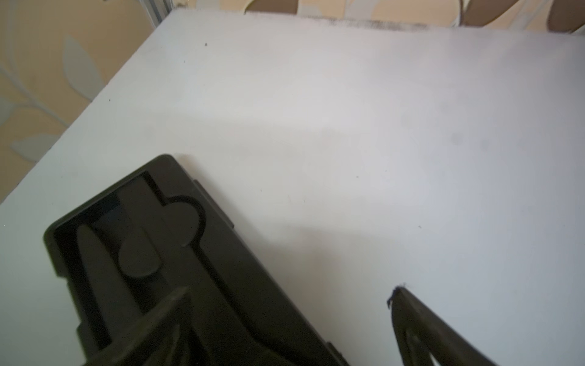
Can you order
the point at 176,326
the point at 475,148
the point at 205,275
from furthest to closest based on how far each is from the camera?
the point at 475,148 > the point at 205,275 > the point at 176,326

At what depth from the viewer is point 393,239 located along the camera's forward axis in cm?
16.0

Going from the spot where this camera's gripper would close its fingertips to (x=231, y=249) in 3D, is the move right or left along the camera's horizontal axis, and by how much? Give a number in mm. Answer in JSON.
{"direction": "left", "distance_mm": 39}

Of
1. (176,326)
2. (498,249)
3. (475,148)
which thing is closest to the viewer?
(176,326)

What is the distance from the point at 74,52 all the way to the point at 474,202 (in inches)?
17.49

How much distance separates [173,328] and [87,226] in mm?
111

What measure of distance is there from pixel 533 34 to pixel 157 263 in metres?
0.563

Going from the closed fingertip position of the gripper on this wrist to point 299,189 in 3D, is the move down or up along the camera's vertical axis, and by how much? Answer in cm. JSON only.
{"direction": "up", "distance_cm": 4.5}

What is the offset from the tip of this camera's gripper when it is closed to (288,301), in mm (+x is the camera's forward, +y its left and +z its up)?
(21, 2, -13)

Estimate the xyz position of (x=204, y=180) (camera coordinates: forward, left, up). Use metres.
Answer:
(0.178, 0.076, 0.002)

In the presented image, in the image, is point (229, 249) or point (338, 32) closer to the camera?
point (229, 249)

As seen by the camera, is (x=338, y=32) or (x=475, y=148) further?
(x=338, y=32)

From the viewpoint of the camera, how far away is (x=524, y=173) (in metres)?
0.188

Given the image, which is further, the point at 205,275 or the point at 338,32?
the point at 338,32

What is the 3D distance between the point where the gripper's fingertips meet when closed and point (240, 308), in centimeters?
3.9

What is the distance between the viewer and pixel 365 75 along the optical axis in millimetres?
267

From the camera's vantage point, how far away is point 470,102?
236mm

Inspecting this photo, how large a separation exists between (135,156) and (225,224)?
0.442 ft

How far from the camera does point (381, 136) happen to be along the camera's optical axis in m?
0.212

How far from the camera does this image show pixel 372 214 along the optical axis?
169 mm

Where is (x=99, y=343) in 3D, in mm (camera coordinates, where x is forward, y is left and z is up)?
(108, 102, -80)

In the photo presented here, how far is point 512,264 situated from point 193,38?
17.62 inches

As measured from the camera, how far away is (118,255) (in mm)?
138

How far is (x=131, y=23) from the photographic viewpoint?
0.292 metres

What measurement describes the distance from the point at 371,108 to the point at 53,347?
0.317 meters

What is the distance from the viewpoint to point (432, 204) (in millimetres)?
174

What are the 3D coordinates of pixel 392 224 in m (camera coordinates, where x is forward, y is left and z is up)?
(0.165, -0.082, -0.032)
